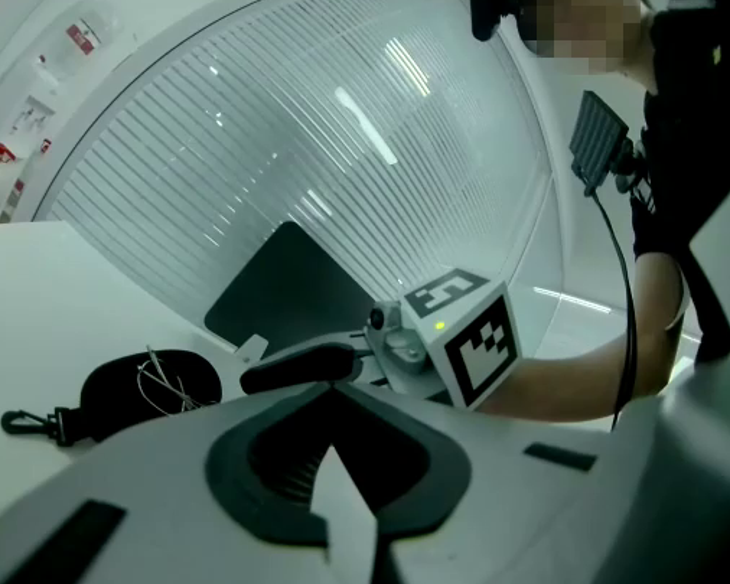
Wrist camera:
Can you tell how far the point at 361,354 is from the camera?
That's 0.167m.
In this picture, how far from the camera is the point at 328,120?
Around 0.338m.
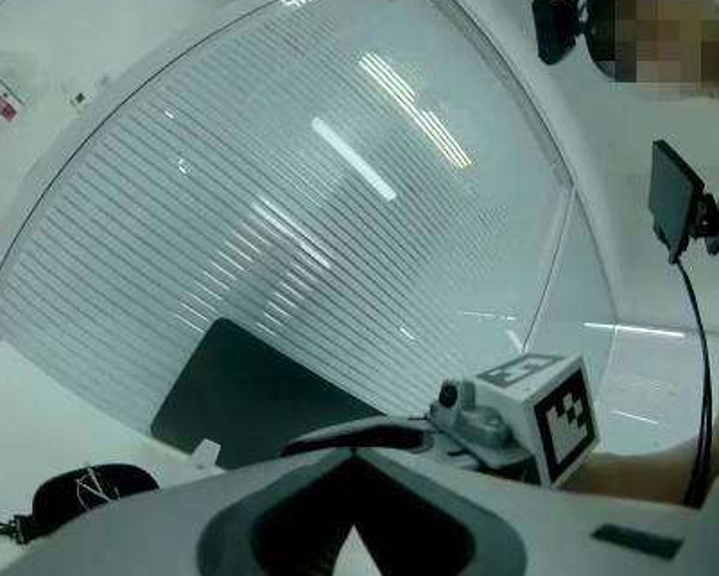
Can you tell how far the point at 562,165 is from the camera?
That's 1.075m.
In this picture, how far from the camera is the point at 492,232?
Around 0.777m.
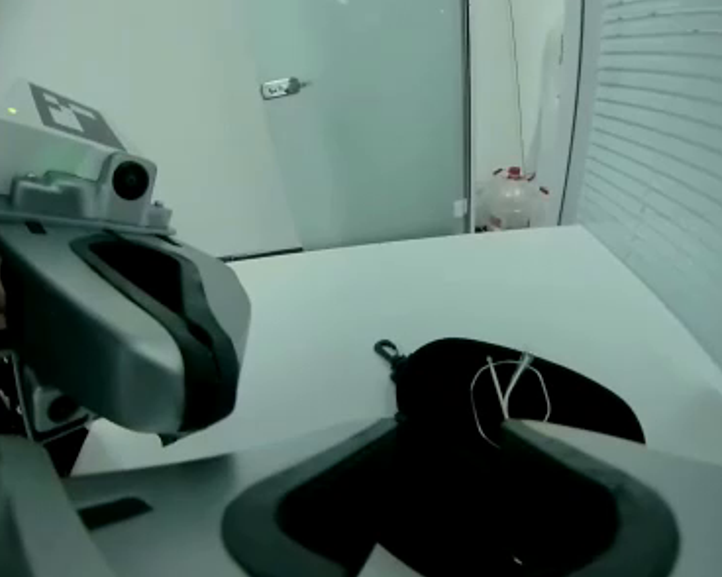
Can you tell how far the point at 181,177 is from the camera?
That's 1.437m.
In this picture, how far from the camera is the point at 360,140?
Around 1.193m.
